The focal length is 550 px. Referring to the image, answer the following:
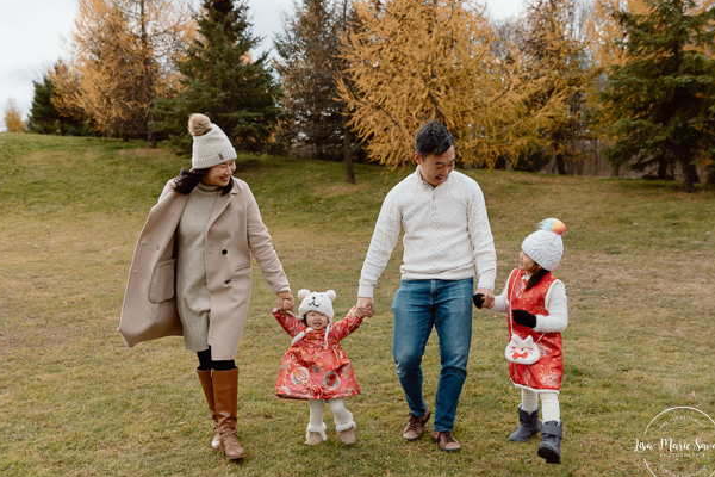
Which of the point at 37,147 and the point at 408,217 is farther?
the point at 37,147

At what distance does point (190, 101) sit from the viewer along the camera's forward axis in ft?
66.3

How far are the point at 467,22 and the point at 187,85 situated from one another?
39.8 ft

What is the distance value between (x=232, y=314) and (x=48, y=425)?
69.9 inches

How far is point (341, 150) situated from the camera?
24.5 m

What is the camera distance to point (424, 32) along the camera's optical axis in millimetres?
13205

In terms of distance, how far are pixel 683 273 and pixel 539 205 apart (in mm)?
7131

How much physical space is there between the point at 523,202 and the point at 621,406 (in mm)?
13152

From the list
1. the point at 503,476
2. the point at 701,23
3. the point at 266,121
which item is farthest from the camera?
the point at 266,121

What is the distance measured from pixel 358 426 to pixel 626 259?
8.53 meters

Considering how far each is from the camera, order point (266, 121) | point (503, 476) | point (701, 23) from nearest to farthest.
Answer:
point (503, 476), point (701, 23), point (266, 121)

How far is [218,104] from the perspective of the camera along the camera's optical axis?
20.3 meters

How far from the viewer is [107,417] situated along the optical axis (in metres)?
4.08

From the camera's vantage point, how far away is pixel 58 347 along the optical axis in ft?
19.3

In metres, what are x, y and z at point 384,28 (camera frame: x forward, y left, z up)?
(13.81, -0.66, 5.23)

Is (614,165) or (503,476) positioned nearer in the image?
(503,476)

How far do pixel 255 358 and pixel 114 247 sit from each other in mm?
9168

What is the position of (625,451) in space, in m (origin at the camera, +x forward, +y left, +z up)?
(3.53, -1.69, -1.35)

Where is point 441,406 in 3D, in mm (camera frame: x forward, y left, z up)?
(3586, -543, -1083)

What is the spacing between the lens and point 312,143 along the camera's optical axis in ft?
77.4

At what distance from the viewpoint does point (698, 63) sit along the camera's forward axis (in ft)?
48.2

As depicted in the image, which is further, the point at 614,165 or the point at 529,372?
the point at 614,165

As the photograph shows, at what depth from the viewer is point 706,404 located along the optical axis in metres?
4.21
